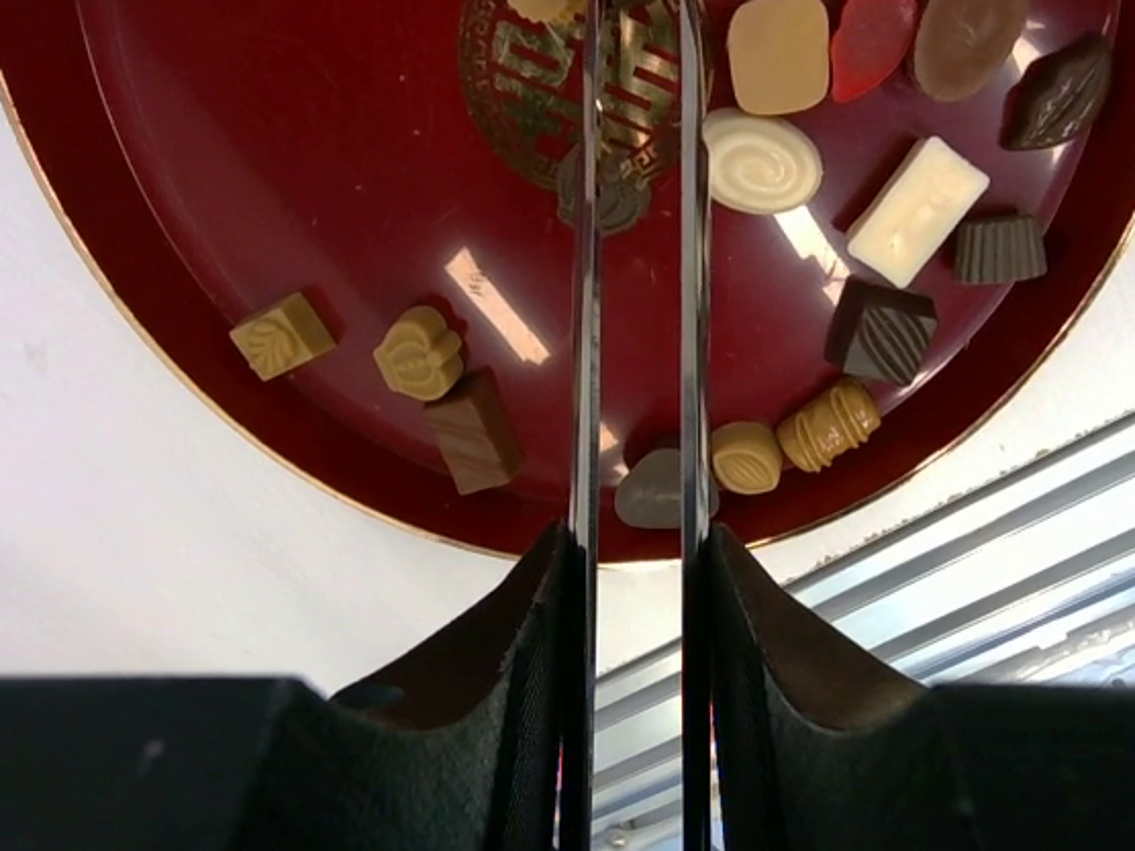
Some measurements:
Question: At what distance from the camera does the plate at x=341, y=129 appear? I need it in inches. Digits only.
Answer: 9.0

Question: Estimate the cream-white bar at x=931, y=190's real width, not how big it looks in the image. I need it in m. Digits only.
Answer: 0.021

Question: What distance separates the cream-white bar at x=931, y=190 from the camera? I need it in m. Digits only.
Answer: 0.212

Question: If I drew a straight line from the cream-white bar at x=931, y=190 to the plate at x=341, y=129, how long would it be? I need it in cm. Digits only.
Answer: 16.6

